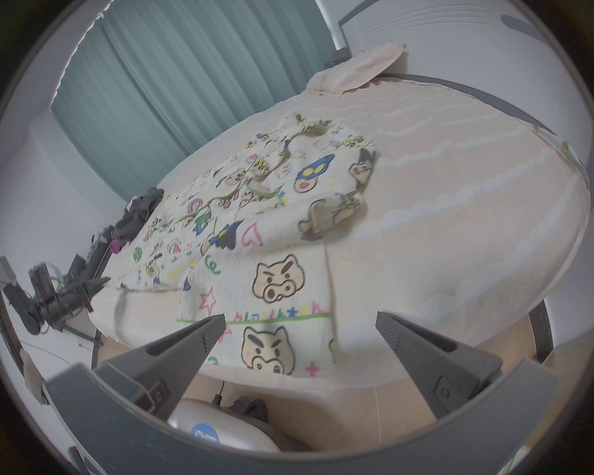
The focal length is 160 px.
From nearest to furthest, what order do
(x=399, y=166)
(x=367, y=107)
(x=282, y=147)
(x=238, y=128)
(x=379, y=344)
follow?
1. (x=379, y=344)
2. (x=399, y=166)
3. (x=282, y=147)
4. (x=367, y=107)
5. (x=238, y=128)

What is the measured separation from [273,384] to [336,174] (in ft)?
0.630

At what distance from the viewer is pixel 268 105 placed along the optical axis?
47.50 inches

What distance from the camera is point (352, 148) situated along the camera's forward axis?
16.7cm

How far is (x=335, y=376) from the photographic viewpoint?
0.281 ft

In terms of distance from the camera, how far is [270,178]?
0.255 meters

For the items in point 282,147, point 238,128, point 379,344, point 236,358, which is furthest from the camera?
point 238,128

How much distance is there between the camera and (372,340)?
8.6 centimetres

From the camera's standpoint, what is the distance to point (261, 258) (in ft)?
0.477

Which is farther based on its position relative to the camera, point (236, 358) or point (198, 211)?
point (198, 211)

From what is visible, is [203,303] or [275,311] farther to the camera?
[203,303]

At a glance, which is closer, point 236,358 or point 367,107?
point 236,358

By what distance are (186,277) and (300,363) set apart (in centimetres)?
15.0

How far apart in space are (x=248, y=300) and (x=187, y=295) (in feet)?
0.254

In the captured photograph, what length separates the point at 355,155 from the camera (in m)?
0.158

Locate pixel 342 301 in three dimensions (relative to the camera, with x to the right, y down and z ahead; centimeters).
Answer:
(3.2, 4.5, 10.6)

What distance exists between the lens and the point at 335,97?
0.462m

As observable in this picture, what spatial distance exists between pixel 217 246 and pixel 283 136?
0.772ft

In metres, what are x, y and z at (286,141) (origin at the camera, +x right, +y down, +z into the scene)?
(-0.017, -0.165, 0.251)

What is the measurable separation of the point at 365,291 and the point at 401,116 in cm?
32.5

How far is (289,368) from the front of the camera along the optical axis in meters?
0.091

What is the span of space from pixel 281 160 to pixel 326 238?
0.643ft

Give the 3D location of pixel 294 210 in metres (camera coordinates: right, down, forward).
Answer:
(-0.002, -0.021, 0.124)
